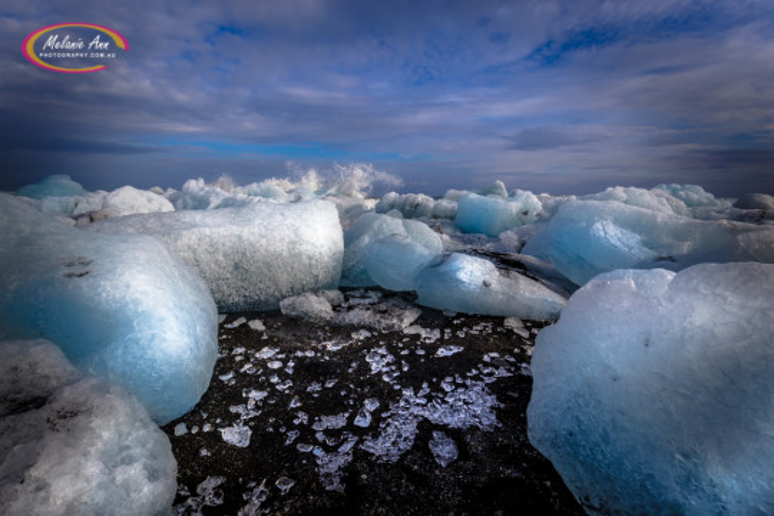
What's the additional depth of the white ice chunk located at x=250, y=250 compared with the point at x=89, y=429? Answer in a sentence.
That's about 0.95 m.
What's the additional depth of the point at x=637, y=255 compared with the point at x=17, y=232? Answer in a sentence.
That's about 0.76 m.
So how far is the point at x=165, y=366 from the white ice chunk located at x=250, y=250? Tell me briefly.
Somewhere around 0.74 m.
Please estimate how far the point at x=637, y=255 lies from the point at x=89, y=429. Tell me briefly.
Around 2.24 m.
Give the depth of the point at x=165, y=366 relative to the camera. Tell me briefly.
1.30 m or so.
